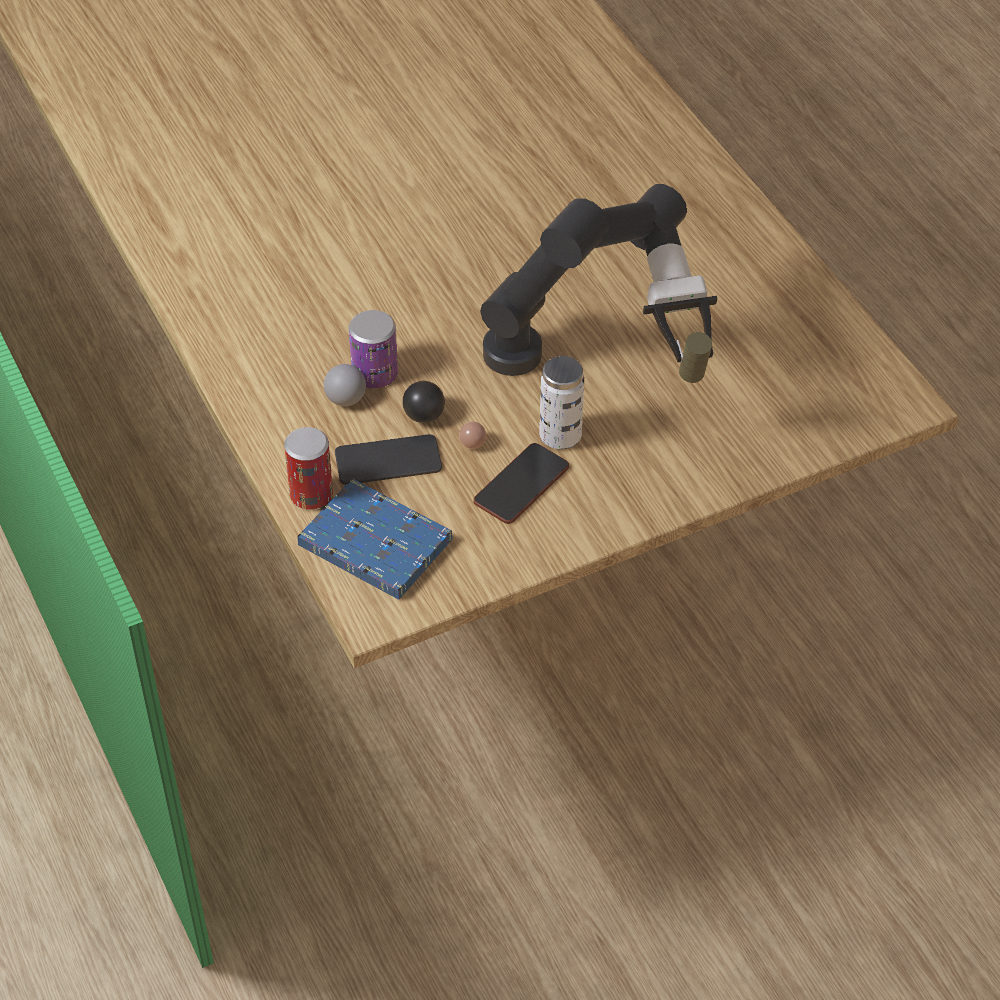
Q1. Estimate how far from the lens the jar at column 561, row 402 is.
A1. Its depth is about 319 cm.

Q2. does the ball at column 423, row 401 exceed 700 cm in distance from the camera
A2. No

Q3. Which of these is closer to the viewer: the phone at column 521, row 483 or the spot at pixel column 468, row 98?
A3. Going with the phone at column 521, row 483.

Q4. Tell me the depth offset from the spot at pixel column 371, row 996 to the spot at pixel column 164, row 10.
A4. By about 60 cm.

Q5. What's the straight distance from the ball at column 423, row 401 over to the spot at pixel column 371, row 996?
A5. Looks like 96 cm.

